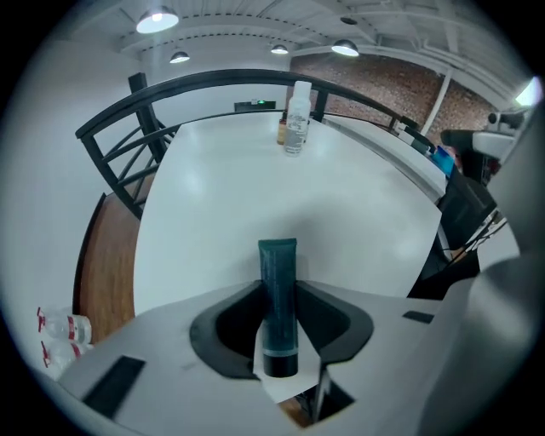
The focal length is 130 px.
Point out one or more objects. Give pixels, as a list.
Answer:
- clear bottle (296, 115)
- teal tube (278, 280)

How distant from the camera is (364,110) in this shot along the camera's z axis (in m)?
2.498

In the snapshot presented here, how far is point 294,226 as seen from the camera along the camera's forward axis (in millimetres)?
155

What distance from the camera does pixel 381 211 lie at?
18.3 centimetres

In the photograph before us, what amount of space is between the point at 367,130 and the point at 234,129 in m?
0.770

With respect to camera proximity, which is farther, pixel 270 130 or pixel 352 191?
pixel 270 130

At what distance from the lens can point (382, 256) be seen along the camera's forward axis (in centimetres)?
13.3

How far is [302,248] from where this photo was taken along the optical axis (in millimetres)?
138

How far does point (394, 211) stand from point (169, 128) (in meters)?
0.910

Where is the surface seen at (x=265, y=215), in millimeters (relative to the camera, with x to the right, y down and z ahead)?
(-12, 1, 163)

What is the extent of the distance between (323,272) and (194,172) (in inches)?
10.28

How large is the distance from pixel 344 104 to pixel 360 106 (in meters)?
0.550

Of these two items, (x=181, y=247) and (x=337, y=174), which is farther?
(x=337, y=174)

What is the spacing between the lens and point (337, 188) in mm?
209

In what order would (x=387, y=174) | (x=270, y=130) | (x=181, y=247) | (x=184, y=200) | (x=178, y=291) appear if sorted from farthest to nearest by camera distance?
(x=270, y=130) → (x=387, y=174) → (x=184, y=200) → (x=181, y=247) → (x=178, y=291)

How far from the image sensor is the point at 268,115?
52.8cm

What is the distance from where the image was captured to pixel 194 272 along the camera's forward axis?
4.40 inches

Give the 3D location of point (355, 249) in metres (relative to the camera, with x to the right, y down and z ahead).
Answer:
(0.098, 0.043, 0.140)
